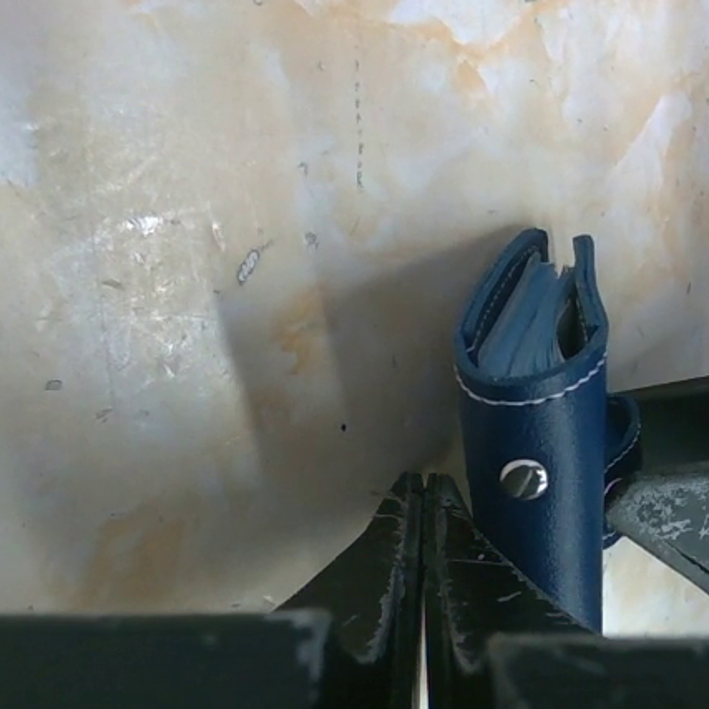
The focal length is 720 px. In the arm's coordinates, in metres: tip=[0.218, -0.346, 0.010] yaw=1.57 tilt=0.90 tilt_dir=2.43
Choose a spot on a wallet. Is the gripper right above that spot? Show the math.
Wallet: at (548, 432)
Where the gripper would land: (421, 491)
Gap right in the image ≈ -0.007 m (measured parallel to the ground, though from here the point appears right of the landing spot)
Gap up in the image ≈ 0.022 m
Image right, in the arm's axes = (cos(yaw), sin(yaw)) = (cos(1.57), sin(1.57)) = (0.001, 1.000)
Image up, in the arm's axes = (-sin(yaw), cos(yaw)) = (-1.000, 0.001)
Move = gap right × image right + gap up × image up = -0.007 × (0.001, 1.000) + 0.022 × (-1.000, 0.001) = (-0.022, -0.007) m
New position = tip + move = (0.218, -0.346) + (-0.022, -0.007) = (0.196, -0.353) m
Length of the move = √((-0.022)² + (-0.007)²) = 0.023 m
Lined up (within 0.02 m)? 0.023 ≥ 0.02, so no
